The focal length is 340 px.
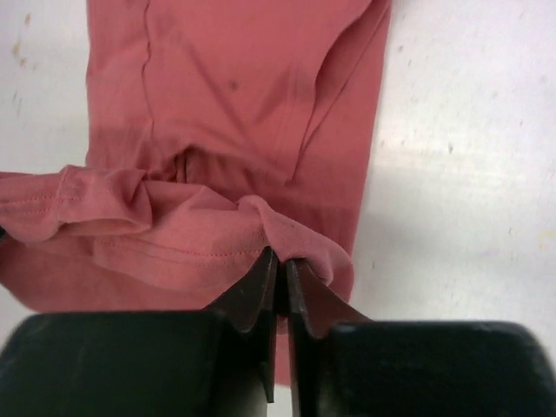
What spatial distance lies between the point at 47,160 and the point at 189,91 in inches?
6.94

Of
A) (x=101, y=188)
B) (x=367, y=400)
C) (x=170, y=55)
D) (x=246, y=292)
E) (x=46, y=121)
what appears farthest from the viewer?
(x=46, y=121)

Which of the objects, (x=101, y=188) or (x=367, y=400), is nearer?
(x=367, y=400)

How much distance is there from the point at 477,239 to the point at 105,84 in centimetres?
29.0

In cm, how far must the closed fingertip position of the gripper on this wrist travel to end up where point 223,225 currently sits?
2.9

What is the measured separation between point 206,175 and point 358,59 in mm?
123

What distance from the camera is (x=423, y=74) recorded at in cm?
22.2

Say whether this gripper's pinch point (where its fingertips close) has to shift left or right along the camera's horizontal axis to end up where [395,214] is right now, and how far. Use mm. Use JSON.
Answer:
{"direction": "right", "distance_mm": 77}

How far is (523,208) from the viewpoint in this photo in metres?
0.213

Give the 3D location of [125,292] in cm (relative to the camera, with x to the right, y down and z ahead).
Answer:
(-9.2, 4.5, 19.5)

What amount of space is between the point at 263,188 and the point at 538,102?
0.582 feet

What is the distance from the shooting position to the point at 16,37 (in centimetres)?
31.2

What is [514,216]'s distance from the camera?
0.215 metres

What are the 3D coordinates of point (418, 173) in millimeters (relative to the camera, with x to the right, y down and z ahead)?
(89, -27, 228)

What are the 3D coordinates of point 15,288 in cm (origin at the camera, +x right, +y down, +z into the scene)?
(-15.4, 4.3, 19.3)

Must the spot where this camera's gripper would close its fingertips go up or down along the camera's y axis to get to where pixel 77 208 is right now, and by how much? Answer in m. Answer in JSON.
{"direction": "up", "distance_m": 0.021}

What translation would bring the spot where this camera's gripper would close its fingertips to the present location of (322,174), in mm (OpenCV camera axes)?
(26, -44, 72)

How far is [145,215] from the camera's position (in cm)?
16.3

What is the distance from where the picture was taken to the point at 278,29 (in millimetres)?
219

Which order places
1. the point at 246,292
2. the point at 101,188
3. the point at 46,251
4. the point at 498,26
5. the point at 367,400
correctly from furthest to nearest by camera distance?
1. the point at 498,26
2. the point at 46,251
3. the point at 101,188
4. the point at 246,292
5. the point at 367,400

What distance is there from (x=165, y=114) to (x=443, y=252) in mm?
214

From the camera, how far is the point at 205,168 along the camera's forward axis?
0.762 ft

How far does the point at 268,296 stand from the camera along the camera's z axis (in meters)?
0.090

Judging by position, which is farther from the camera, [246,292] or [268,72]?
[268,72]

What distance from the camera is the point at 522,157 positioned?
21.1 cm

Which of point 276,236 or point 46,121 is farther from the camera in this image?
point 46,121

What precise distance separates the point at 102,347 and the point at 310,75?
0.661 ft
